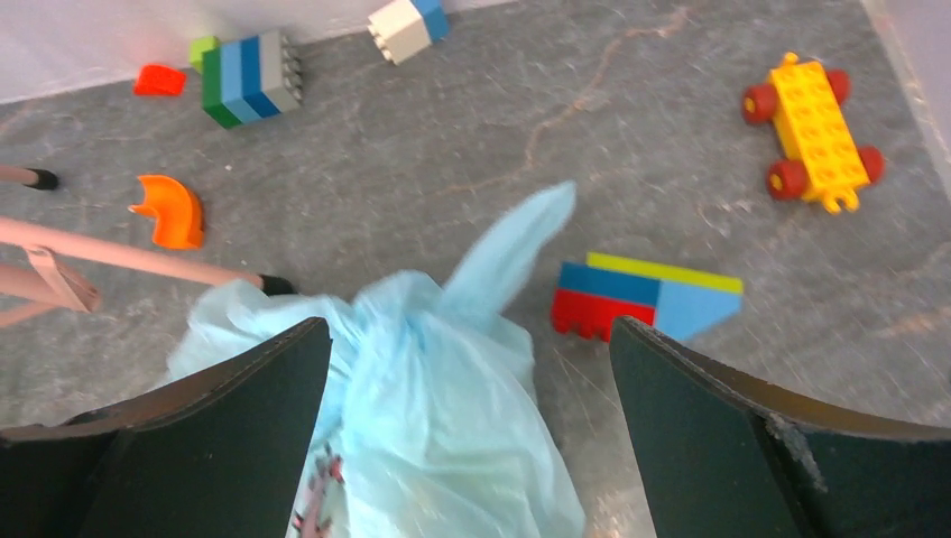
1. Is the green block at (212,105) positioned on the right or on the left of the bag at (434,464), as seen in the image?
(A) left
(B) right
(A)
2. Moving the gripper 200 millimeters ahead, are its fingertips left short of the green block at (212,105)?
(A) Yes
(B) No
(A)
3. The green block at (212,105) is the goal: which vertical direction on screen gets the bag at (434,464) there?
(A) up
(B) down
(A)
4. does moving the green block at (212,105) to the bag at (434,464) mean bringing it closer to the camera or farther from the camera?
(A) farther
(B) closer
(B)
